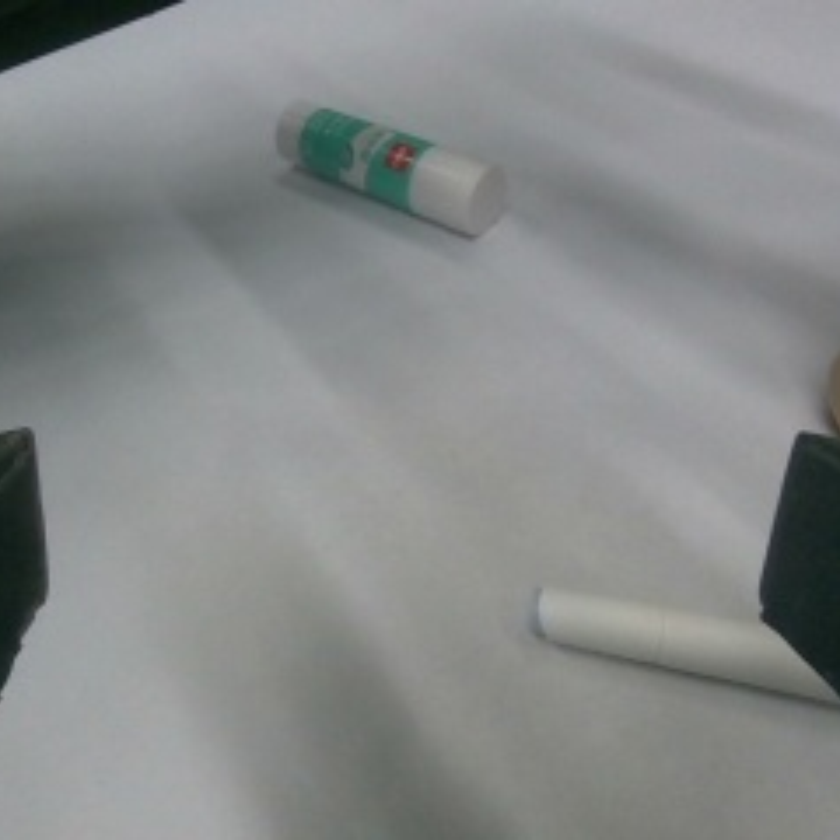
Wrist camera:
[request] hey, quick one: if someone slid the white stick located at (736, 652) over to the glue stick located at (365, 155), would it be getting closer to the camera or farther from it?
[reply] farther
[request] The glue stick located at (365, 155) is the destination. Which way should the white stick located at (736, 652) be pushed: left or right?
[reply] left
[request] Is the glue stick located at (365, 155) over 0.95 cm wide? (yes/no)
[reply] yes
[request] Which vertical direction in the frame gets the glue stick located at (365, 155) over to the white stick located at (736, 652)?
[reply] down
